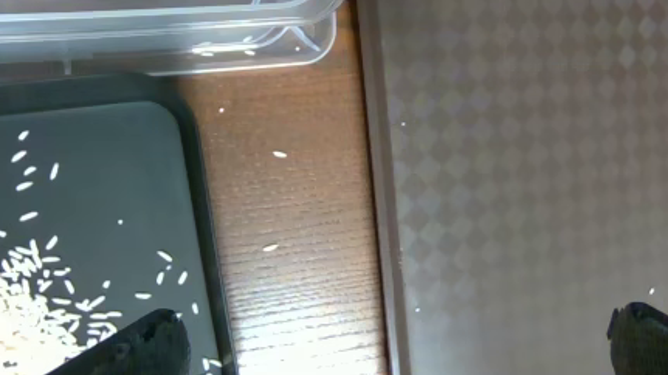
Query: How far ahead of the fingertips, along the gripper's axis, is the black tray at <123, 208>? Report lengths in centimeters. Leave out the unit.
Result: 12.4
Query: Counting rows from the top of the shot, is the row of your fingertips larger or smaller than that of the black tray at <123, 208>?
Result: larger
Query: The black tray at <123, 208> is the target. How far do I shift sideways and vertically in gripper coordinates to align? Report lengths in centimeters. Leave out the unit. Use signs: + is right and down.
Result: (-12.4, 5.0)
